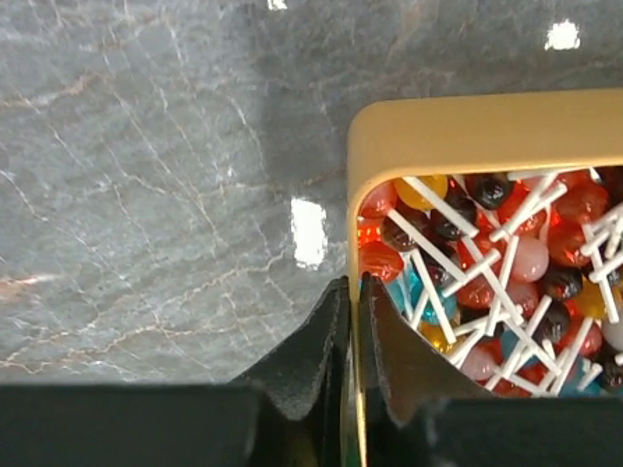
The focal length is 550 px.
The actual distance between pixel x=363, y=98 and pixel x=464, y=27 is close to three centimetres.
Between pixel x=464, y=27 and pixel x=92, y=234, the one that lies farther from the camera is pixel x=92, y=234.
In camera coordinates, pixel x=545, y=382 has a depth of seventeen centimetres.
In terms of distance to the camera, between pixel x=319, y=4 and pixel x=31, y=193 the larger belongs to pixel x=31, y=193.
